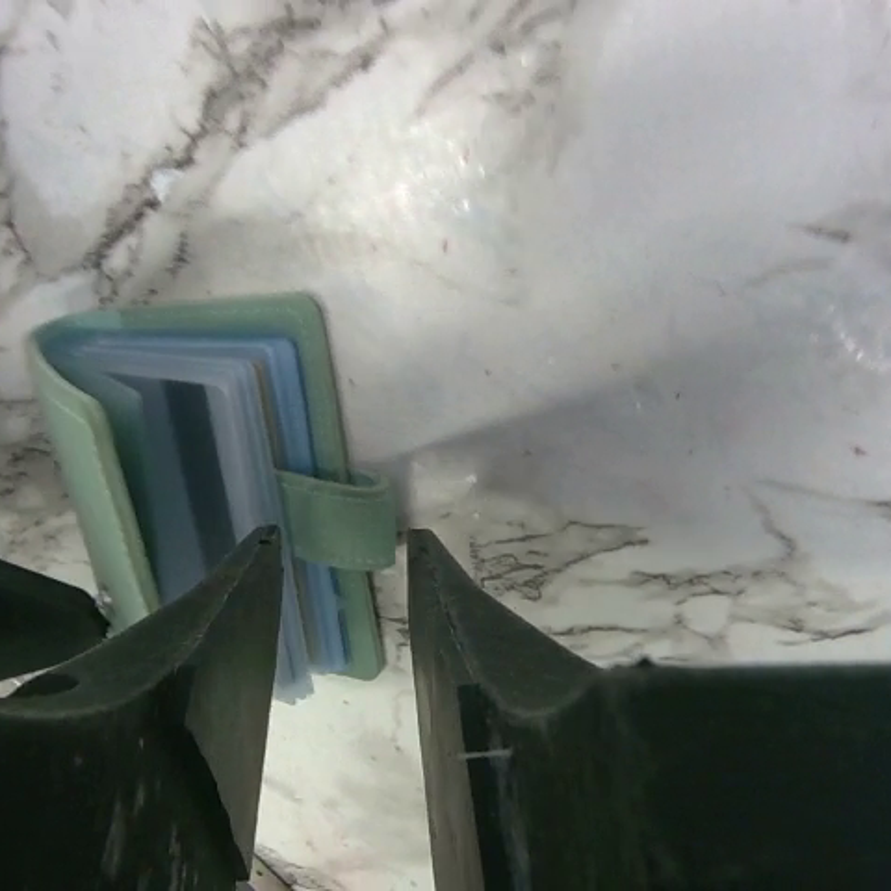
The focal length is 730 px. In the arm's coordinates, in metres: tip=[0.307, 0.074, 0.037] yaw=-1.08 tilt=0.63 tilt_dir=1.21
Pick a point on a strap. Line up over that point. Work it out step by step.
Strap: at (344, 507)
Going straight down, the gripper lands at: (383, 506)
Gap right in the image ≈ -0.007 m
Gap up in the image ≈ 0.000 m
Image right, in the arm's axes = (cos(yaw), sin(yaw)) = (cos(-1.08), sin(-1.08)) = (0.471, -0.882)
Image up, in the arm's axes = (-sin(yaw), cos(yaw)) = (0.882, 0.471)
Move = gap right * image right + gap up * image up = -0.007 * (0.471, -0.882) + 0.000 * (0.882, 0.471) = (-0.003, 0.006) m
New position = tip + move = (0.307, 0.074) + (-0.003, 0.006) = (0.304, 0.080) m
Length of the move = sqrt((-0.003)^2 + 0.006^2) = 0.007 m
Lined up to begin with (within 0.02 m)? 0.007 < 0.02, so yes
